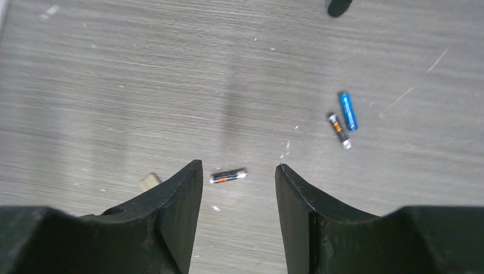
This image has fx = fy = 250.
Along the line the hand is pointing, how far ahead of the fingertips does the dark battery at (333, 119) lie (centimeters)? Moving straight along its axis, the tool tip reaches the level of the dark battery at (333, 119) after 11 centimeters.
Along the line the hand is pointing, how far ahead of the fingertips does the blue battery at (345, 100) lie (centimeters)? Moving straight along its axis, the tool tip reaches the level of the blue battery at (345, 100) after 12 centimeters.
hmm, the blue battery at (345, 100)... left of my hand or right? In the photo, the blue battery at (345, 100) is found to the right of the gripper.
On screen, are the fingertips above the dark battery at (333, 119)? No.
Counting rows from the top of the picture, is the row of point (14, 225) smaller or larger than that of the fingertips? The row number is larger for point (14, 225).
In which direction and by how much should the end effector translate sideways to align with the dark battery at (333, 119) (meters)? The arm's lateral step to align the jaws with the dark battery at (333, 119) is 0.10 meters to the right.
